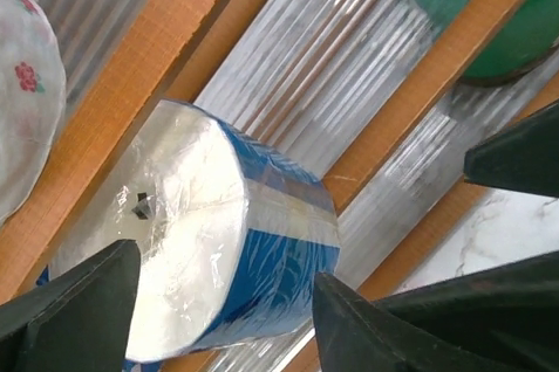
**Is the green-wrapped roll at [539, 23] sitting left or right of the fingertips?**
right

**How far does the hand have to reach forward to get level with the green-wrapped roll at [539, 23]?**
about 19.1 cm

